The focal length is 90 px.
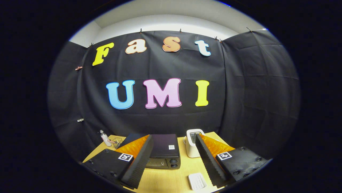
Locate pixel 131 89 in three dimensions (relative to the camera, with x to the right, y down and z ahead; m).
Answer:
(-0.431, -0.121, 0.812)

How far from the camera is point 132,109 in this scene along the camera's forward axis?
32.66 inches

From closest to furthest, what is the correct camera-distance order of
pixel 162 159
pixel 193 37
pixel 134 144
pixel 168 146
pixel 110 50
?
pixel 134 144
pixel 162 159
pixel 168 146
pixel 110 50
pixel 193 37

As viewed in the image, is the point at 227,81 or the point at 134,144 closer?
the point at 134,144

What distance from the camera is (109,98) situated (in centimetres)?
77.4

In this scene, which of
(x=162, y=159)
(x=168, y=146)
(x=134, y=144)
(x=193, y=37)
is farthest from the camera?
(x=193, y=37)

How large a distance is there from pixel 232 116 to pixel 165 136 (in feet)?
2.904

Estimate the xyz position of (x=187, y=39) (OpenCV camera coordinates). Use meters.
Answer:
(0.175, -0.864, 0.846)

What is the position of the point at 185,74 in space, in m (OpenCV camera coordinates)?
(0.132, -0.312, 0.879)

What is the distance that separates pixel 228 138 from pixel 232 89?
0.747 meters

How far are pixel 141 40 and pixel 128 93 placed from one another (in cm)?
75.2

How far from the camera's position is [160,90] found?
2.803 ft

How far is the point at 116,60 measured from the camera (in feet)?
2.446

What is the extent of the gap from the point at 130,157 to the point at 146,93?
82.2 centimetres

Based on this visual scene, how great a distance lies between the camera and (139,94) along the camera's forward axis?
83.1cm

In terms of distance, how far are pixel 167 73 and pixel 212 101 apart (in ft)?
2.007

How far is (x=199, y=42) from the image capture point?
0.867 metres

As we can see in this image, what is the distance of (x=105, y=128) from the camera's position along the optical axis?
0.773 metres

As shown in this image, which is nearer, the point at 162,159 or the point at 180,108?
the point at 162,159

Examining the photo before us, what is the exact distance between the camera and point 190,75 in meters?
0.887

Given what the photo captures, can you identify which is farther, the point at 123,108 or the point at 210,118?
the point at 210,118

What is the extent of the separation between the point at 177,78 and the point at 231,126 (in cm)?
95.9

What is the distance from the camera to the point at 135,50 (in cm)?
77.3
